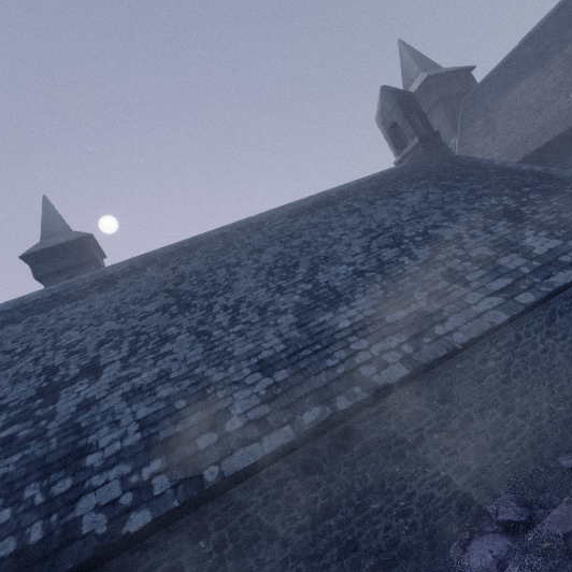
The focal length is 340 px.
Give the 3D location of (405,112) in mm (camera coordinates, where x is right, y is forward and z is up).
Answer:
(5478, 16123, 8006)

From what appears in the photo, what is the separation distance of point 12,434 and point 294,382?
5.57 meters

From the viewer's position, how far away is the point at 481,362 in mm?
7206

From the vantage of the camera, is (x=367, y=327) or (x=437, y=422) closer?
(x=437, y=422)

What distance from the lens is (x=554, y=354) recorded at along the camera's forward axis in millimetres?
7750

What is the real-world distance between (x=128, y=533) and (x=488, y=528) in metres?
5.89

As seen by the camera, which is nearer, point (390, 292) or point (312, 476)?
point (312, 476)

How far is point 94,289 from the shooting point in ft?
36.0

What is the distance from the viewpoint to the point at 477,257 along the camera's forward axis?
934cm

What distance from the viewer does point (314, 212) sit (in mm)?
13332

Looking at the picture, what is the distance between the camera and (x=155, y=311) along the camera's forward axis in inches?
365

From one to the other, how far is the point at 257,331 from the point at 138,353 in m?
2.85

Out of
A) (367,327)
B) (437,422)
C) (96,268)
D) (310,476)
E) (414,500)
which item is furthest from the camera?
(96,268)

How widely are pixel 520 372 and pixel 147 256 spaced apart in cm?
1124

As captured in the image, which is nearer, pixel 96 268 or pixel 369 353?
pixel 369 353

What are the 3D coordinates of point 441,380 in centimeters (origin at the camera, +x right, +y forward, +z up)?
(299, 687, -182)

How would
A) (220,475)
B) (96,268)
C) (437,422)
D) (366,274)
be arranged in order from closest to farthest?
(220,475) < (437,422) < (366,274) < (96,268)

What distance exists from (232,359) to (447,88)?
24.9 metres

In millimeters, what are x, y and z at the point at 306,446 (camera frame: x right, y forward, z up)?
(341, 5897, -2726)

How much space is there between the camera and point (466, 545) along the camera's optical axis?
5982mm

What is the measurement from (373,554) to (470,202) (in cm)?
1072

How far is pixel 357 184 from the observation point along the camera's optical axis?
15093 millimetres

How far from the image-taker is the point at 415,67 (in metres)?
25.0
